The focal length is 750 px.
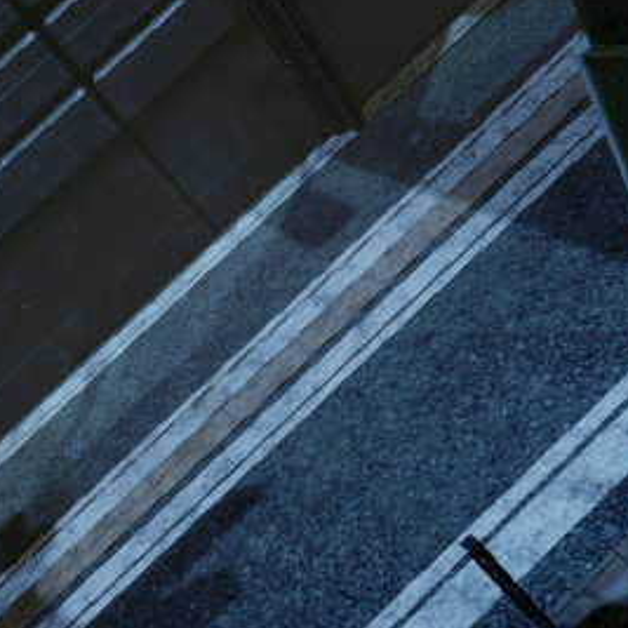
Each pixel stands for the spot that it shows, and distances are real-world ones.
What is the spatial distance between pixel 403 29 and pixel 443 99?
251 cm

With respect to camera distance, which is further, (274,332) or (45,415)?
(45,415)

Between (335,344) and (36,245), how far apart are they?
233 inches

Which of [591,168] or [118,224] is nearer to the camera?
[591,168]

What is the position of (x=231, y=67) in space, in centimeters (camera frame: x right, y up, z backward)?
(-126, 383, -1289)

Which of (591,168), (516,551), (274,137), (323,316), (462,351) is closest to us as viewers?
(516,551)

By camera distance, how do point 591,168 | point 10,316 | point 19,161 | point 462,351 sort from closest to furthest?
point 462,351 → point 591,168 → point 19,161 → point 10,316

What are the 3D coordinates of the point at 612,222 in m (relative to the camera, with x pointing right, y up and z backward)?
(3.03, 0.87, -7.60)

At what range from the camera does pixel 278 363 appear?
9432mm

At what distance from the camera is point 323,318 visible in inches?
376

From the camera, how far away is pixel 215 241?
44.4ft

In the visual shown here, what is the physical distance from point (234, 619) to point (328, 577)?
1063 millimetres

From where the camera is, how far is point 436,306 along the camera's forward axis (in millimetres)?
8344

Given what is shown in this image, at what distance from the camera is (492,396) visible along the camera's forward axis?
6845 mm

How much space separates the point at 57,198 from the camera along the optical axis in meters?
12.4

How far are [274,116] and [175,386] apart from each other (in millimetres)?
5250

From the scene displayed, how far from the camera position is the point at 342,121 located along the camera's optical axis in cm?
1332

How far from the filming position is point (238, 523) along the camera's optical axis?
7.72 meters

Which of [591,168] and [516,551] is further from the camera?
[591,168]

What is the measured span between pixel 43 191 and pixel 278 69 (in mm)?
4283

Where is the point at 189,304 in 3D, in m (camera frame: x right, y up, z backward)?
(-1.94, 0.06, -12.32)

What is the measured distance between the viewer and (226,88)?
1295 cm

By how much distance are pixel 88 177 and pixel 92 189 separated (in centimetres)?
19
